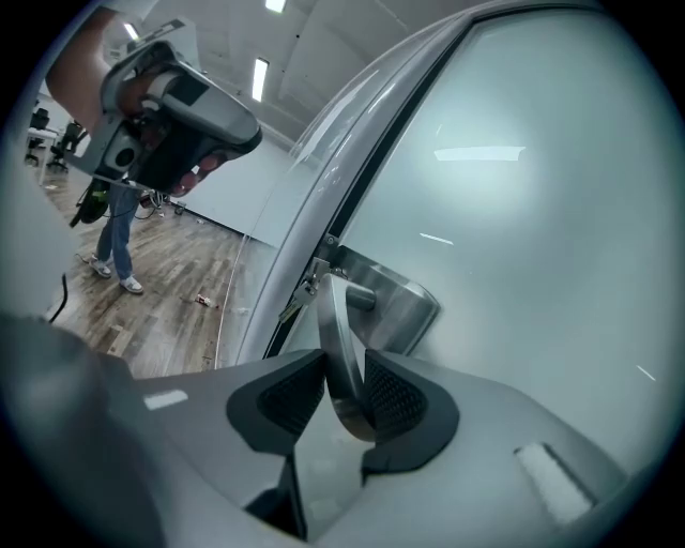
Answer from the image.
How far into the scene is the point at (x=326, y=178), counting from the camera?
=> 8.4 inches.
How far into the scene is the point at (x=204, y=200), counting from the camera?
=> 107.6 inches.
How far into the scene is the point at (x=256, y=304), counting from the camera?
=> 10.0 inches.
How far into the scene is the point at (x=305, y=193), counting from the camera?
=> 9.5 inches.
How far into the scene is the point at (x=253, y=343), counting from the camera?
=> 9.6 inches.
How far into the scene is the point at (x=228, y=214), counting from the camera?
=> 120.6 inches.
